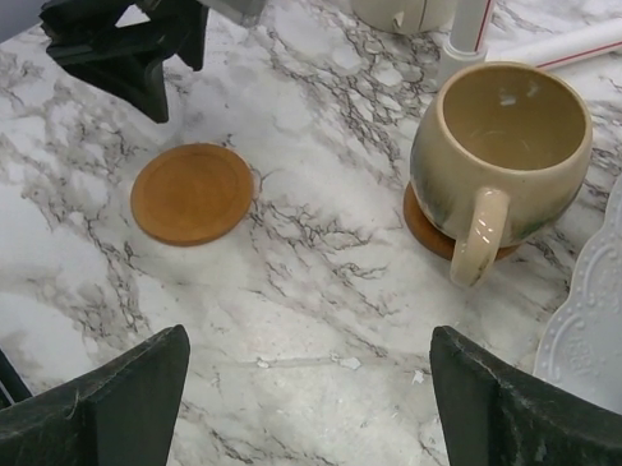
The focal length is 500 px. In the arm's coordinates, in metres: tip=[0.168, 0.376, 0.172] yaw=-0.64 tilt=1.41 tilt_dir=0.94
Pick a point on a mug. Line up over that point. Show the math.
Mug: at (502, 143)
Spot straight below the gripper: (325, 451)
Gap right in the image: about 0.118 m
Gap up in the image: about 0.179 m
Image right, in the arm's axes = (cos(yaw), sin(yaw)) = (cos(-0.64), sin(-0.64)) = (0.802, -0.597)
Image up, in the arm's axes = (-sin(yaw), cos(yaw)) = (0.597, 0.802)
Move = gap right * image right + gap up * image up = 0.118 * (0.802, -0.597) + 0.179 * (0.597, 0.802) = (0.201, 0.073) m
Goal = tip + move = (0.168, 0.376) + (0.201, 0.073) = (0.369, 0.449) m
Length of the move = sqrt(0.201^2 + 0.073^2) = 0.214 m
Lined up before moving (within 0.02 m)? 0.214 >= 0.02, so no
